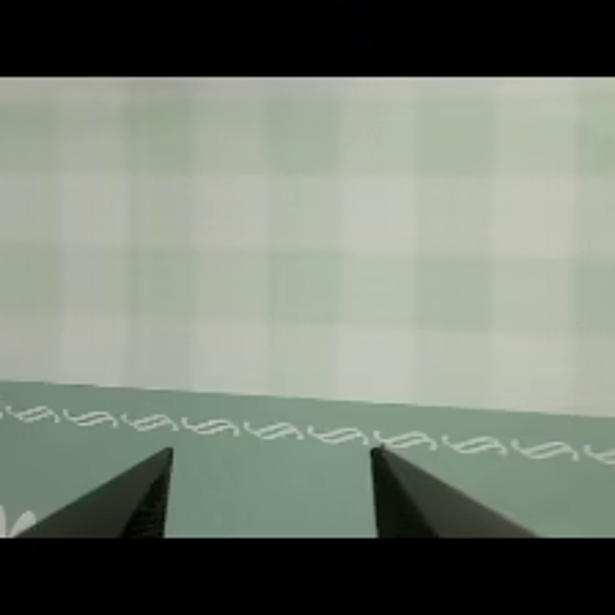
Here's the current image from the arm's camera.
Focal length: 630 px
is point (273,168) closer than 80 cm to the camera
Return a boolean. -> true
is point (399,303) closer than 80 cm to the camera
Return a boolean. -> true
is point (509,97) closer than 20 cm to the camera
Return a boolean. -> false
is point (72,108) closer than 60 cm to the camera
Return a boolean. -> true
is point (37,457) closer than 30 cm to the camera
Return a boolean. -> false
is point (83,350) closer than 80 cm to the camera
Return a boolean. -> true
